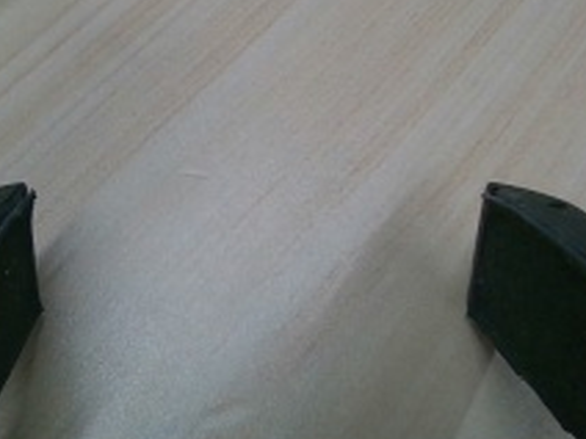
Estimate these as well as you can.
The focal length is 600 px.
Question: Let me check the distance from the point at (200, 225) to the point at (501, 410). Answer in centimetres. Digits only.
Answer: 5.8

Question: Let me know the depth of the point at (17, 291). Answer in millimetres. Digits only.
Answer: 79

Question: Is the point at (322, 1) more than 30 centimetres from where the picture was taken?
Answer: No.

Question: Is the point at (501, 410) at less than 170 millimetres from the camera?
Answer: Yes.

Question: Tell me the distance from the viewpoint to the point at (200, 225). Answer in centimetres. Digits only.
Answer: 11.0

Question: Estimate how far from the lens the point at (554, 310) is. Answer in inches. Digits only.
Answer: 3.1

